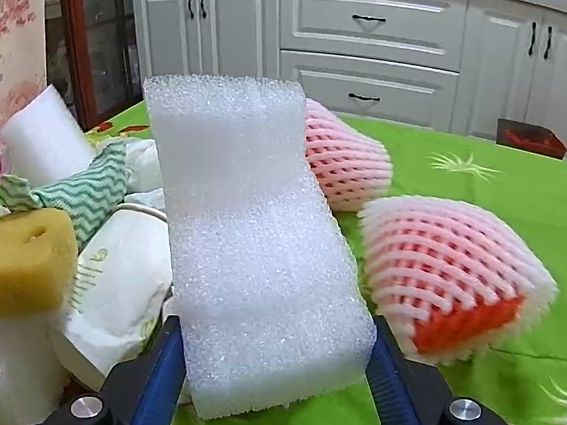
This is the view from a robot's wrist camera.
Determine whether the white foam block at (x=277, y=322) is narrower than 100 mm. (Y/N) Y.
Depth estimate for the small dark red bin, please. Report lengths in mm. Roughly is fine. 1309 mm.
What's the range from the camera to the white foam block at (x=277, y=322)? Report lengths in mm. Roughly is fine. 109 mm.
